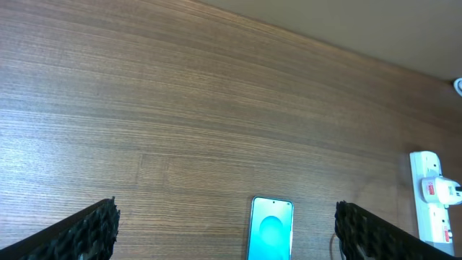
After a 0.08 m push forward along its pointing axis, is the end effector still shy of the phone seen at 272,227? Write 1 for yes and 0 for no.

1

Do the fingers need to come up or go down in the wrist cam's view to aim at the phone seen at 272,227?

down

Tell me whether the phone seen at 272,227 is left or right of the end effector.

right

